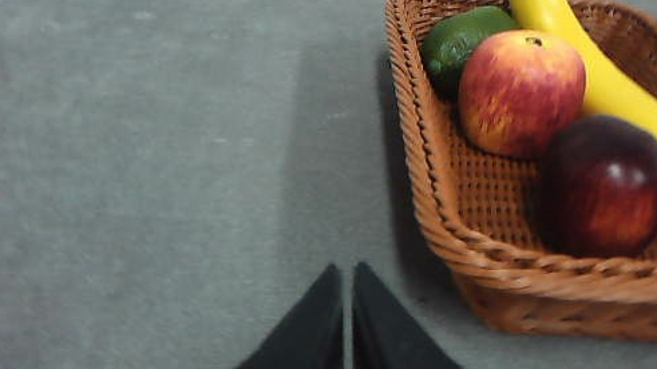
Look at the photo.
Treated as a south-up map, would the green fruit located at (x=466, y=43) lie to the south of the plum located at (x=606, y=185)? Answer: yes
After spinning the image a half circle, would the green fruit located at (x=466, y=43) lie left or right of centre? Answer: left
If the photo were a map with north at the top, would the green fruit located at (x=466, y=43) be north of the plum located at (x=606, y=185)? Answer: yes
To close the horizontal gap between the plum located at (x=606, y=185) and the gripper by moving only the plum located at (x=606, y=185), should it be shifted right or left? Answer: left
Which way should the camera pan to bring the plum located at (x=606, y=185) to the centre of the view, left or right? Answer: right
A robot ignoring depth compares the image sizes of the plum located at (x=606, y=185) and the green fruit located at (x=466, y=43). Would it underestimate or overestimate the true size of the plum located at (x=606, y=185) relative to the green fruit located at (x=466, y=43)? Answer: overestimate
